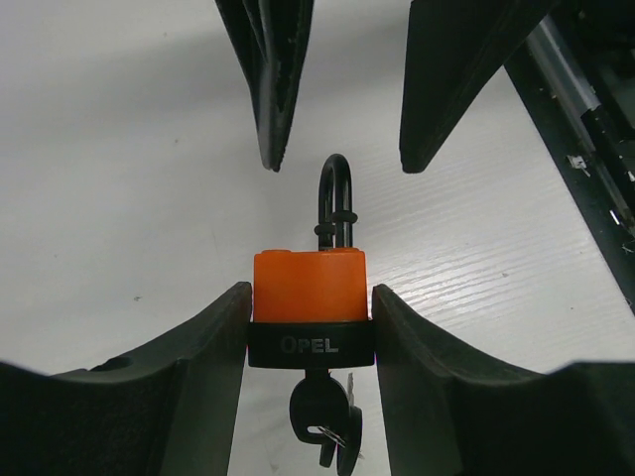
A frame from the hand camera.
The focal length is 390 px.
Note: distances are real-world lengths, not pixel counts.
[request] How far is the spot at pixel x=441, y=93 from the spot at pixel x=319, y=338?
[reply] The actual distance between the spot at pixel x=441, y=93 and the spot at pixel x=319, y=338 is close to 9.2cm.
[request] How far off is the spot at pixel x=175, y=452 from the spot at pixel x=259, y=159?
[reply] The Euclidean distance from the spot at pixel x=259, y=159 to the spot at pixel x=175, y=452 measures 22.0cm.
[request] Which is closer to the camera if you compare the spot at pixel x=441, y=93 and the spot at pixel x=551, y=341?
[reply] Between the spot at pixel x=441, y=93 and the spot at pixel x=551, y=341, the one closer to the camera is the spot at pixel x=441, y=93.
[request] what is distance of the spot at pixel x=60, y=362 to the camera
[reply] The picture puts the spot at pixel x=60, y=362 at a depth of 22.7cm.
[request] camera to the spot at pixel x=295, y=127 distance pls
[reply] Looking through the camera, the spot at pixel x=295, y=127 is about 27.2cm away.
